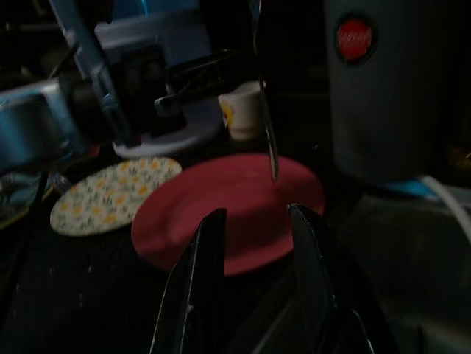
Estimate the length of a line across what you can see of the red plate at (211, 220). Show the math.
Real span ≈ 21.1 cm
Edge pixels: (132, 240), (322, 192)
Apparent span = √((322 - 132)² + (240 - 192)²) = 196 px
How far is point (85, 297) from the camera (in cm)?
26.5
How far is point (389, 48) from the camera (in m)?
0.259
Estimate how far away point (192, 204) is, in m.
0.365
